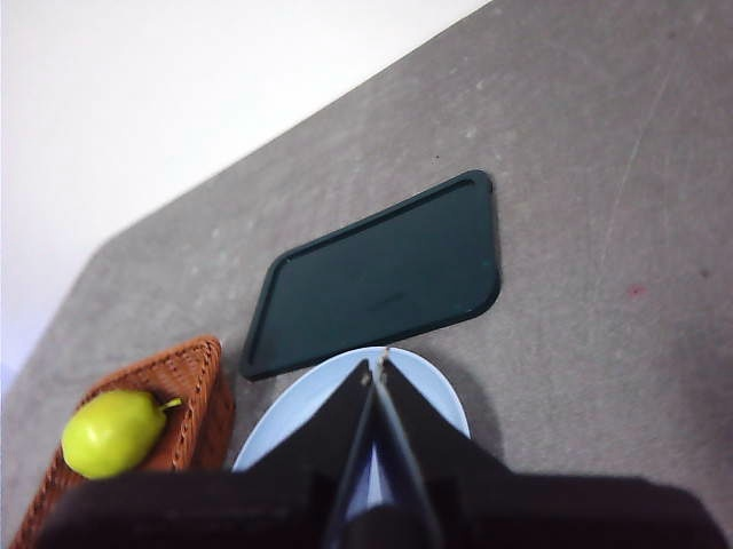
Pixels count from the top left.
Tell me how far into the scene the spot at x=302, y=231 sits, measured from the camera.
598 mm

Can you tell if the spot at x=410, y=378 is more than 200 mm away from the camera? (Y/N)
Y

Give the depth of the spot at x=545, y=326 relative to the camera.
340 mm

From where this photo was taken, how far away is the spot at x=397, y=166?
565 mm

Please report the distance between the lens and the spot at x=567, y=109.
459 mm

